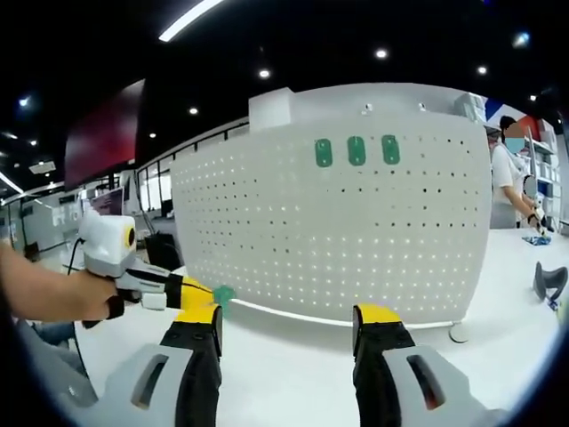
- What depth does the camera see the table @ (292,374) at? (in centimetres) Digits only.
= 21.4
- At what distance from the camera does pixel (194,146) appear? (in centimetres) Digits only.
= 420.3
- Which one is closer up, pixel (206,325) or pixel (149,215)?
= pixel (206,325)
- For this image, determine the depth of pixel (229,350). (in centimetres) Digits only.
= 26.8
